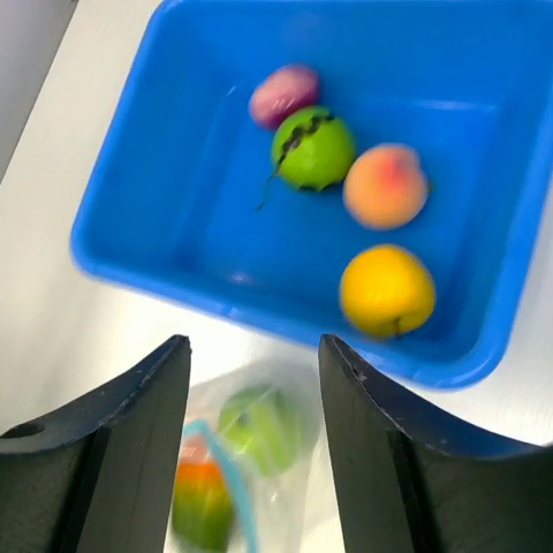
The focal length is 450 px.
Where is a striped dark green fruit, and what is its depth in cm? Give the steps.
Location: (312, 148)
Endpoints: (294, 187), (330, 114)
Span in pixels = sqrt((330 - 294)^2 + (187 - 114)^2) = 81 px
Actual span: about 7.5 cm
Depth = focal length * actual span / span in pixels = 450 * 7.5 / 81 = 41.7 cm
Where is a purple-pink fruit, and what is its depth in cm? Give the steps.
Location: (283, 95)
Endpoints: (250, 116), (317, 73)
Span in pixels = sqrt((317 - 250)^2 + (116 - 73)^2) = 80 px
Actual span: about 8.2 cm
Depth = focal length * actual span / span in pixels = 450 * 8.2 / 80 = 46.1 cm
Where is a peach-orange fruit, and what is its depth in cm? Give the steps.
Location: (385, 184)
Endpoints: (346, 202), (423, 172)
Span in pixels = sqrt((423 - 346)^2 + (202 - 172)^2) = 83 px
Actual span: about 7.3 cm
Depth = focal length * actual span / span in pixels = 450 * 7.3 / 83 = 39.6 cm
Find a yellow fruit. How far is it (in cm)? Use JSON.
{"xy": [387, 290], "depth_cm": 36.5}
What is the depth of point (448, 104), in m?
0.455
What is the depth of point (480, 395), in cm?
39.5
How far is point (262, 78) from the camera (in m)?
0.529
